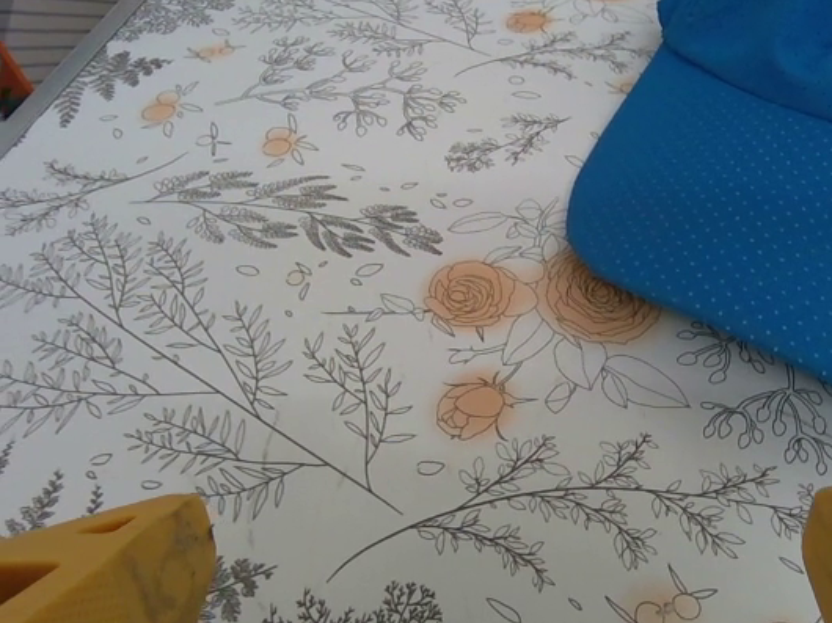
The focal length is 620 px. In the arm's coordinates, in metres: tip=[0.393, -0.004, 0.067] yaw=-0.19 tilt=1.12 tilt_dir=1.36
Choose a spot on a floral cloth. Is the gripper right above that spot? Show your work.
Floral cloth: pixel (310, 303)
Where the gripper would land: (501, 611)
Error right in the image ≈ -0.059 m
Error up in the image ≈ 0.088 m
Image right, in the arm's axes = (cos(yaw), sin(yaw)) = (cos(-0.19), sin(-0.19)) = (0.982, -0.189)
Image up, in the arm's axes = (-sin(yaw), cos(yaw)) = (0.189, 0.982)
Move = error right * image right + error up * image up = -0.059 * (0.982, -0.189) + 0.088 * (0.189, 0.982) = (-0.041, 0.098) m
Target = tip + move = (0.393, -0.004) + (-0.041, 0.098) = (0.352, 0.094) m
Length of the move = sqrt((-0.041)^2 + 0.098^2) = 0.106 m
Lined up (within 0.02 m)? 0.106 >= 0.02, so no
